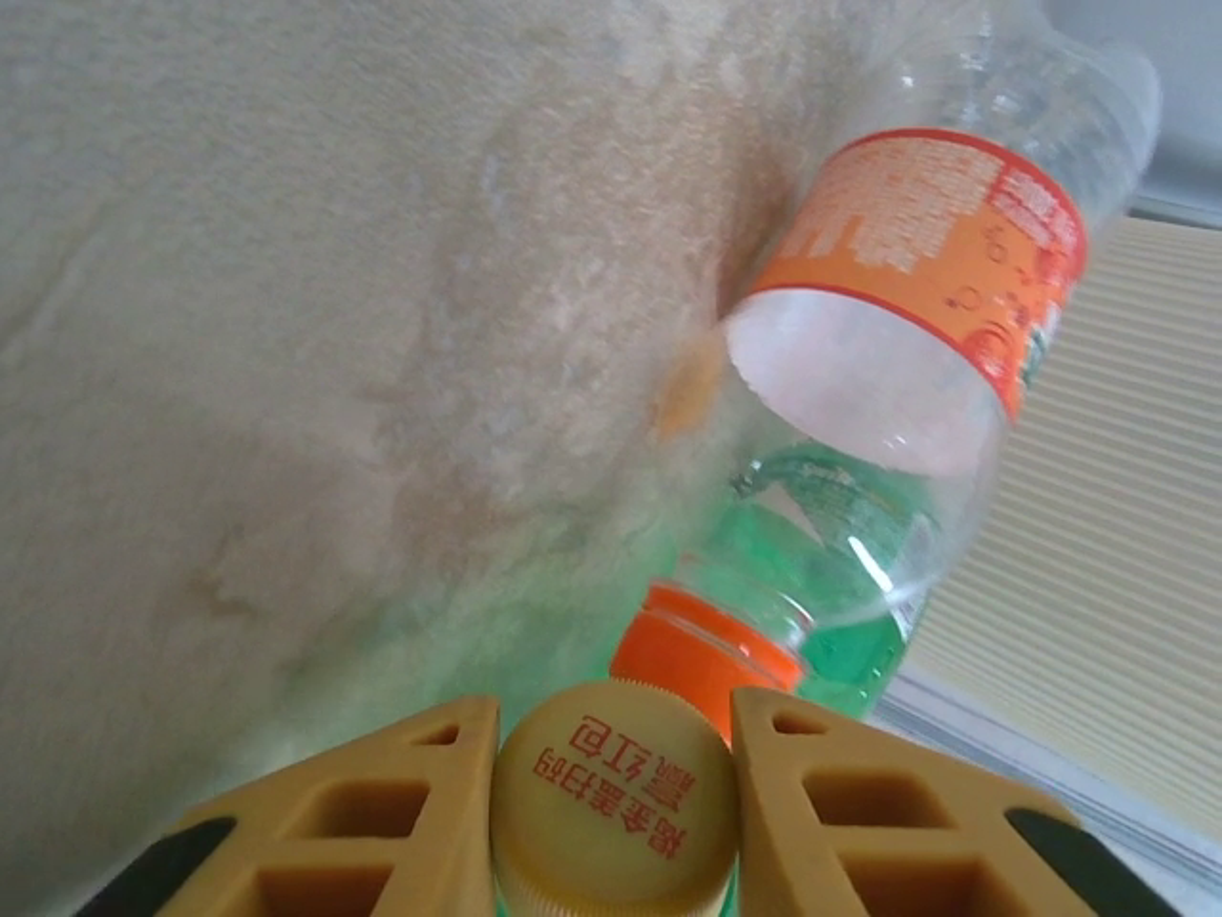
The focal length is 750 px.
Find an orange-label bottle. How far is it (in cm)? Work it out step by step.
Location: (936, 228)
Edges: (813, 189), (1060, 309)
Size in pixels = sqrt((1060 - 813)^2 + (309 - 189)^2) = 275 px
Actual size ≈ 5.1 cm
Distance from the camera = focal length * actual size / size in pixels = 750 * 5.1 / 275 = 13.9 cm
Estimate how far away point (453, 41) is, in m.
0.071
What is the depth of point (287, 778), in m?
0.070
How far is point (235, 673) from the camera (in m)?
0.079
